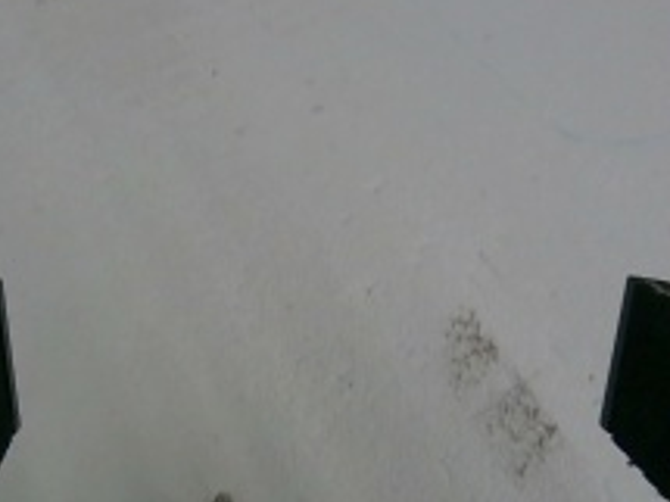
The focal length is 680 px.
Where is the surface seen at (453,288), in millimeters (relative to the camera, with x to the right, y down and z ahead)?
(38, 13, 235)

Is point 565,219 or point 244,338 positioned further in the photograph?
point 565,219

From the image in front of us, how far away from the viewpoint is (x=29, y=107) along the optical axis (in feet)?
0.81

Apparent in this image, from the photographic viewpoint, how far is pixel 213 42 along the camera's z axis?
0.918 feet

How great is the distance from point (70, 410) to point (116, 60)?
14.6cm

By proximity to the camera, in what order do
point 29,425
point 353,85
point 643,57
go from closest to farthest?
point 29,425
point 353,85
point 643,57

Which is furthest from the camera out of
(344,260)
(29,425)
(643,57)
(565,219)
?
(643,57)

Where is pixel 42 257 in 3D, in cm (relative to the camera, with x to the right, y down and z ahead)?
(-9.8, 0.2, 21.6)

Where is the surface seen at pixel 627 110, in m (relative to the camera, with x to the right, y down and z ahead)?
(0.114, -0.055, 0.292)

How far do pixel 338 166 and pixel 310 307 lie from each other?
0.196ft

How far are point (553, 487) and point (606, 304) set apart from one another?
0.07 meters

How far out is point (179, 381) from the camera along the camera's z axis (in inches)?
7.93

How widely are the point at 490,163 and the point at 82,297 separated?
0.16 m

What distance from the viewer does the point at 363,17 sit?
30.0cm

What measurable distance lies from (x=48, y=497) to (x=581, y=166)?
0.721 feet

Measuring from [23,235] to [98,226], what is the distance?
0.03m

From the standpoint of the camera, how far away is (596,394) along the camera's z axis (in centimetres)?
22.2

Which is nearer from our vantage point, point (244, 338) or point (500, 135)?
point (244, 338)

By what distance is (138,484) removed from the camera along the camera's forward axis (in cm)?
18.3

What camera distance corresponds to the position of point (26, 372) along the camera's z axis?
0.638ft

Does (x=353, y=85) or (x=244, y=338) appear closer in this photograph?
(x=244, y=338)

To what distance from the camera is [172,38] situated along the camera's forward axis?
0.910 ft

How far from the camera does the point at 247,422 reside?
7.82 inches
